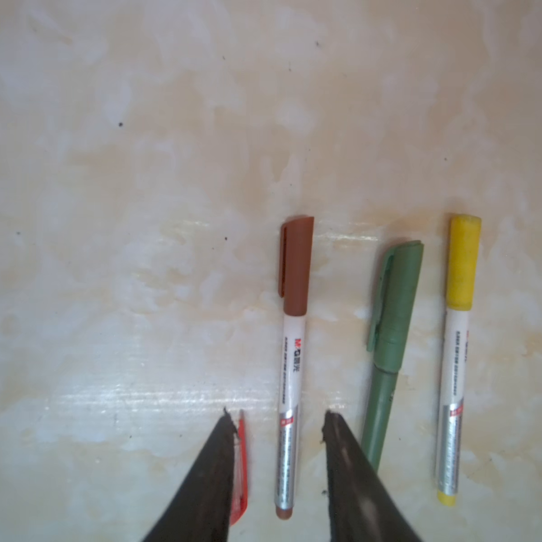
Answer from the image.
[request] Which half of the photo would a careless crop have to discard to lose the yellow cap located at <464, 263>, left or right?
[reply] right
[request] If a loop walks image rows from top to bottom, which of the dark green pen located at <388, 357> or the yellow cap located at <464, 263> does it hit last?
[reply] the dark green pen
[request] Seen from the camera, which direction should I sweep my arm to get from the dark green pen located at <388, 357> over to the brown cap located at <297, 271>: right or left?
[reply] left
[request] If this image were displayed normally, would the dark green pen located at <388, 357> show up on the right or left half?
[reply] right
[request] In a y-up frame laid over the photo, is the y component of the offset vector from the dark green pen located at <388, 357> toward the brown cap located at <297, 271> positive or negative?
[reply] positive
